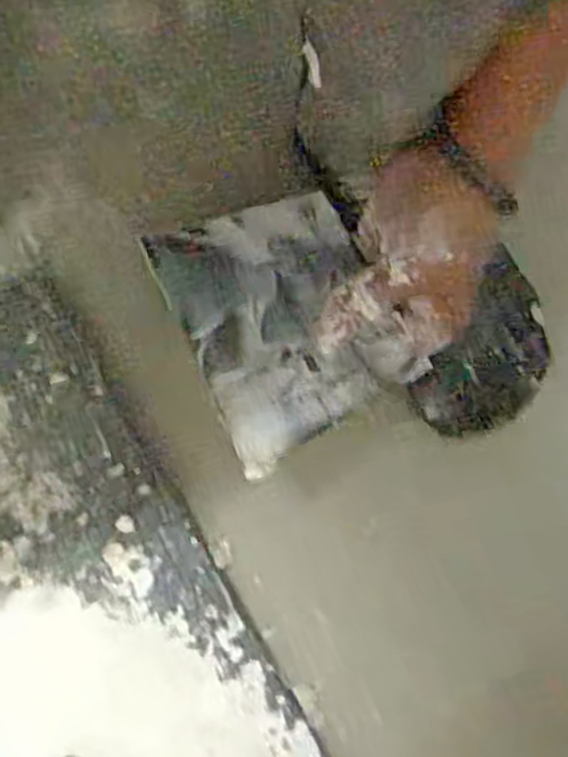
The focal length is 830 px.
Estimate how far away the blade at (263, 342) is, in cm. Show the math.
Edge pixels: (152, 234), (265, 477)
True size ≈ 13.1 cm
Size in pixels = √((265 - 152)² + (477 - 234)²) = 268 px
Distance = focal length × true size / size in pixels = 830 × 13.1 / 268 = 40.6 cm
